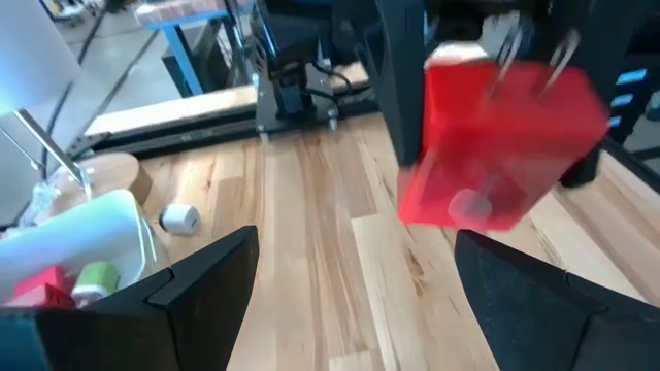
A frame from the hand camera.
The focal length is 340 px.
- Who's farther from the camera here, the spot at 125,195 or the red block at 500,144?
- the spot at 125,195
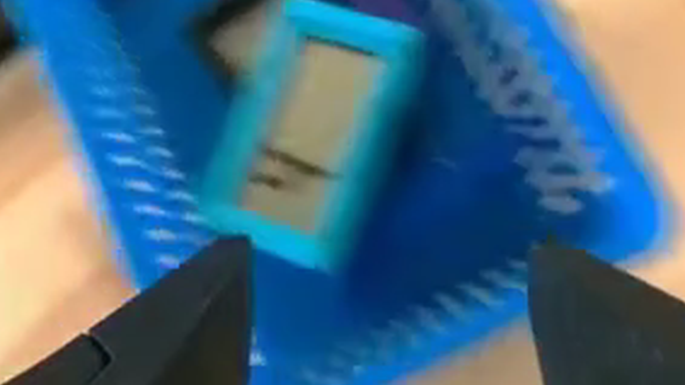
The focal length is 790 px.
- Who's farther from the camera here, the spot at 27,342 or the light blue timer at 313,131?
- the spot at 27,342
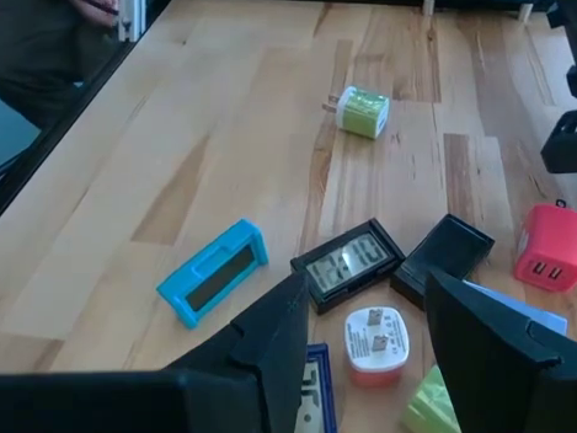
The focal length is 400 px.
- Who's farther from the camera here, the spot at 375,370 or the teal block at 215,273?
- the teal block at 215,273
